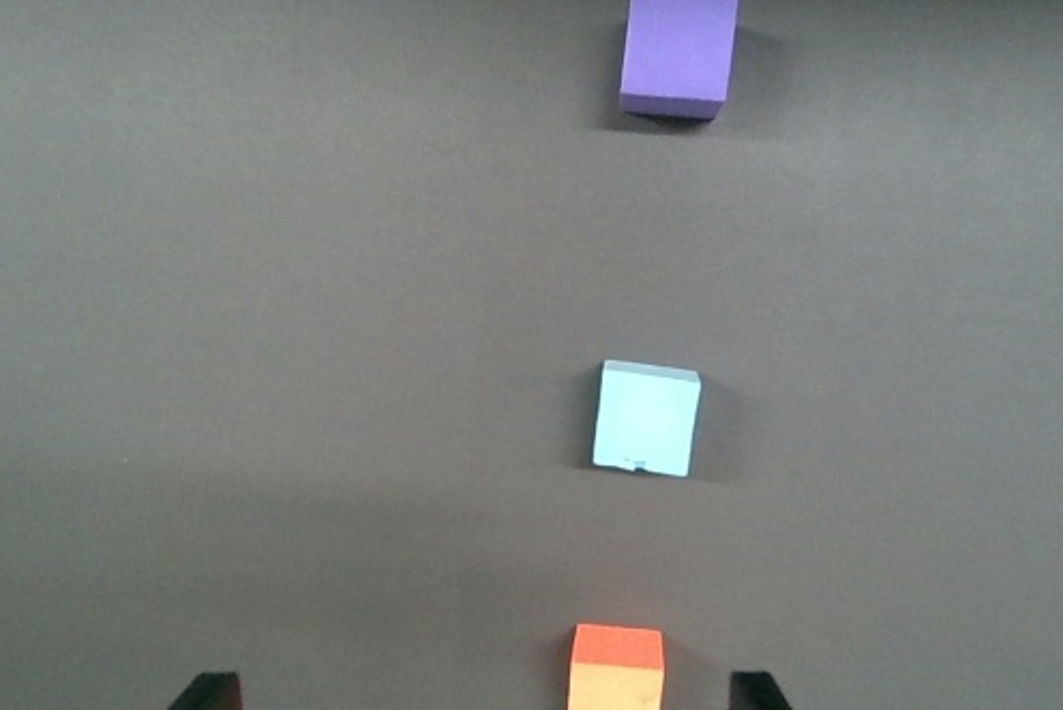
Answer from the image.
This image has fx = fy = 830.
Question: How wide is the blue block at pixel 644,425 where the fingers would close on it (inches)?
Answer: 2.3 in, roughly.

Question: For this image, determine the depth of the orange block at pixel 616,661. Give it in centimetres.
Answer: Approximately 55.2 cm.

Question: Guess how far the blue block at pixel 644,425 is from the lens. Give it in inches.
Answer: The camera is 20.4 in from the blue block at pixel 644,425.

